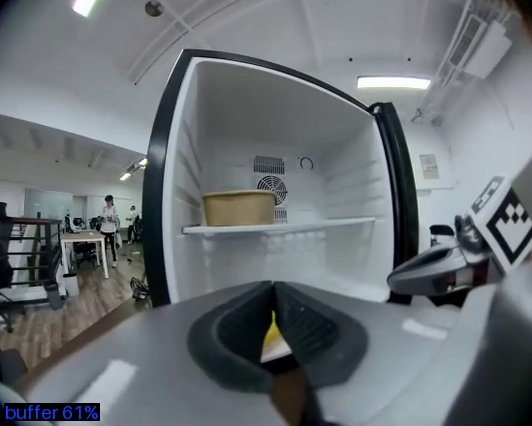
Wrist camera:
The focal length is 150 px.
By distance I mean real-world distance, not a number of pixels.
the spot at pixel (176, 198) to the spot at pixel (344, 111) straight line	35.6 centimetres
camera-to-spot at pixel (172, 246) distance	13.5 centimetres
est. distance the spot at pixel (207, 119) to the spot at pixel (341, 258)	48.2 centimetres
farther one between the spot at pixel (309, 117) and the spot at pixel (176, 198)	the spot at pixel (309, 117)
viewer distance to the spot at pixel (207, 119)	26.4 centimetres
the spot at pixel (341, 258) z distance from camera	37.3 centimetres
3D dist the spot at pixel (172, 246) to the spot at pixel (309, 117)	34.7 centimetres
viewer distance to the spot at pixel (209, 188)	34.2 centimetres
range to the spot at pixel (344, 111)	25.6 centimetres
